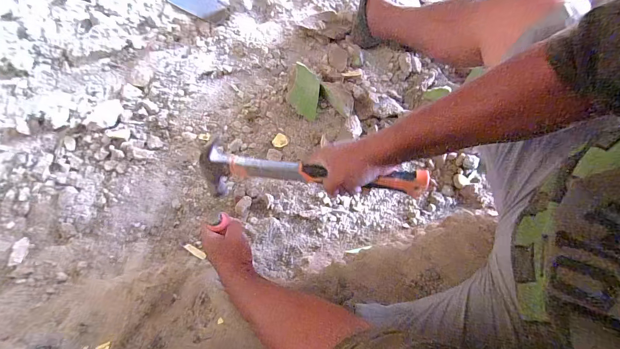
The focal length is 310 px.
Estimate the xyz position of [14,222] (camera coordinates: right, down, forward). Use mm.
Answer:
(-650, 105, 682)

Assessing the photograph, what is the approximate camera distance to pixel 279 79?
81.5 cm

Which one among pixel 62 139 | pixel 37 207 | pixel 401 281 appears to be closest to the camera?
pixel 401 281

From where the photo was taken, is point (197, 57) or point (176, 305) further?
point (197, 57)

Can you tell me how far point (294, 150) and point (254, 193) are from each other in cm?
13.7

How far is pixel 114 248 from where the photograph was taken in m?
0.67

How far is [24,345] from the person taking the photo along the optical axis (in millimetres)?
495

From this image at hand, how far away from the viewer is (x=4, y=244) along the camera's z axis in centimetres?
67.1

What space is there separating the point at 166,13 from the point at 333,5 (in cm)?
49.5

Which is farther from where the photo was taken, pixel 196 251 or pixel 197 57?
pixel 197 57

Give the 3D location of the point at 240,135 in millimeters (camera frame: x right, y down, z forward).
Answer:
(-172, -96, 767)

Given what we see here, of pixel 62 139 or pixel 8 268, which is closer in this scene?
pixel 8 268

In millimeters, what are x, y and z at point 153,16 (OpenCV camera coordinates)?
(-466, -469, 922)

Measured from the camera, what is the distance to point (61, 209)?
684 mm

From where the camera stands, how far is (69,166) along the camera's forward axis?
73.5cm

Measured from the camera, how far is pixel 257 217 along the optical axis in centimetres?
69.1

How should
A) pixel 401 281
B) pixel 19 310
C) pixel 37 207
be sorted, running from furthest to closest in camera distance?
1. pixel 37 207
2. pixel 19 310
3. pixel 401 281

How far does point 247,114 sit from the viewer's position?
30.78 inches

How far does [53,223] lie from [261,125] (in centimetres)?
50.5

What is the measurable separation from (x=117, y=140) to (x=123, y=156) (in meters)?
0.05

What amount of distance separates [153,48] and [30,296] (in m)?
0.67

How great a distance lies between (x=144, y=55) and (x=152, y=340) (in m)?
0.74

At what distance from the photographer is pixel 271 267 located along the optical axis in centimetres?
65.1
